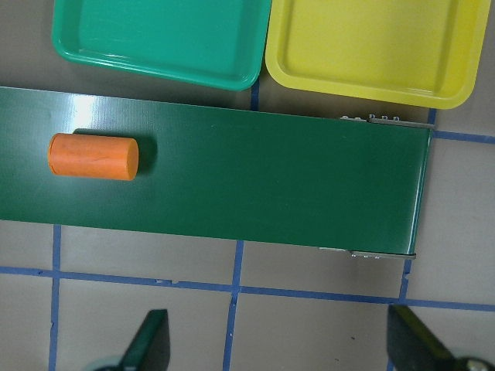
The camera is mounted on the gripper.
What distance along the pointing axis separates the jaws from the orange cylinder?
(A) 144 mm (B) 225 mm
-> (B)
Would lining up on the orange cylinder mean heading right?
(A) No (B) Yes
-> (A)
